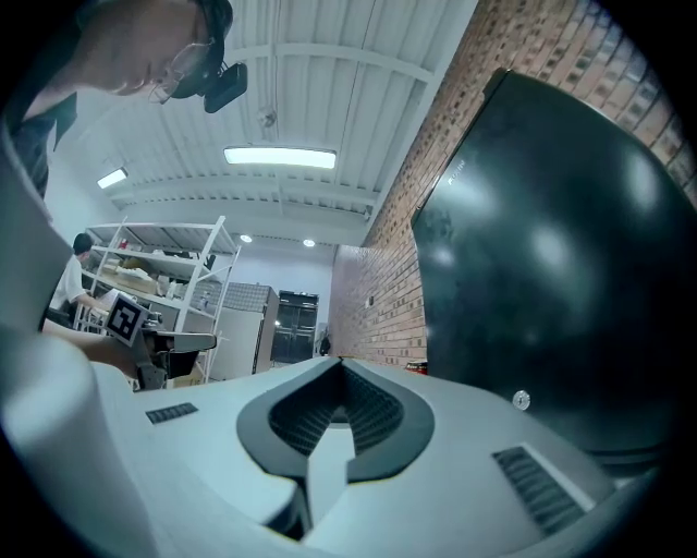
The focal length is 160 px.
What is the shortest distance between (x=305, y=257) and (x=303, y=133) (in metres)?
4.600

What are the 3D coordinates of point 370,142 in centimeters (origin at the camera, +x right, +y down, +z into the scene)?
(29.2, -155.6, 156.6)

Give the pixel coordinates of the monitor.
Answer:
[545, 274]

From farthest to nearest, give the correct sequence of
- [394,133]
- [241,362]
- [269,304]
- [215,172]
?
[269,304] > [241,362] > [215,172] > [394,133]

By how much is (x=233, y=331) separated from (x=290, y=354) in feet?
12.160

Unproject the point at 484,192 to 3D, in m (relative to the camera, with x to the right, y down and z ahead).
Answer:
(0.198, -0.122, 0.179)

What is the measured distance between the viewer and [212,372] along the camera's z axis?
83.60 inches

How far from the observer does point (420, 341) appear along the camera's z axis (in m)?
0.888

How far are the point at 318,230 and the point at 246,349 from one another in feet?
7.406

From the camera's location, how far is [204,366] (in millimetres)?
1415

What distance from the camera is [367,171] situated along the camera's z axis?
1926 millimetres

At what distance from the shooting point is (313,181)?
82.52 inches

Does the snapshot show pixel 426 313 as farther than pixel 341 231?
No

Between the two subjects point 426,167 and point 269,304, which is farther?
point 269,304

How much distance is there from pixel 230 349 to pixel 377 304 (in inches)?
97.90

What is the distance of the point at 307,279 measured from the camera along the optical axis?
225.46 inches

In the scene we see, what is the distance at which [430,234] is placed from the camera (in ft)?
1.071

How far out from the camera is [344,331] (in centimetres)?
307.9
